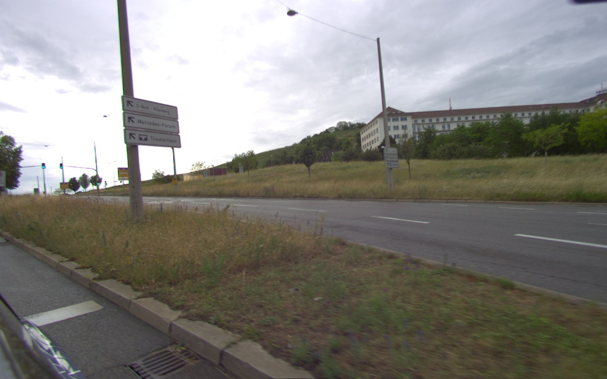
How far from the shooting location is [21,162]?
38885mm

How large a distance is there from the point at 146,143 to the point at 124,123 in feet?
2.89

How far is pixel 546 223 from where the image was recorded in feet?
28.7

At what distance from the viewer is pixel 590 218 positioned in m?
9.57

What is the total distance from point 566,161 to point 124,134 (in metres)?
41.2

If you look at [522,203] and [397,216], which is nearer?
[397,216]

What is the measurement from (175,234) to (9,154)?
43.6 m

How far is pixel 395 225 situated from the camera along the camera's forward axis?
972 cm

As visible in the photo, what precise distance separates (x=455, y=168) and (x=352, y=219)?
30.6m

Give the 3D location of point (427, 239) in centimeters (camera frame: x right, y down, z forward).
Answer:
(304, 117, 745)

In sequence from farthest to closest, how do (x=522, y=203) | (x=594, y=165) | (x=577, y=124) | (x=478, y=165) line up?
(x=577, y=124), (x=478, y=165), (x=594, y=165), (x=522, y=203)

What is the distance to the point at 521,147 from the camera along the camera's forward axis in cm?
6108

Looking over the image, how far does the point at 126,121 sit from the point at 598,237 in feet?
42.1

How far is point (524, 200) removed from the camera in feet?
54.3

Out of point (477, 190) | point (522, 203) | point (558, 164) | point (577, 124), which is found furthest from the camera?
point (577, 124)

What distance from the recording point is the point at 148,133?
10.7 m

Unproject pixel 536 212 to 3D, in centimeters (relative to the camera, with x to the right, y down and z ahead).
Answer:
(888, 87, 1182)

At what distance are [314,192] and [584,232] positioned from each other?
2029cm

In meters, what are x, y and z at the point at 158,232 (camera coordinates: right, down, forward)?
(-3.91, 1.20, 8.79)

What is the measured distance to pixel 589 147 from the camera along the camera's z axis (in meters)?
54.3

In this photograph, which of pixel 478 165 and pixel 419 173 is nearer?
pixel 419 173

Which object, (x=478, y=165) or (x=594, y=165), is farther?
(x=478, y=165)

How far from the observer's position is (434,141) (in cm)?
6951
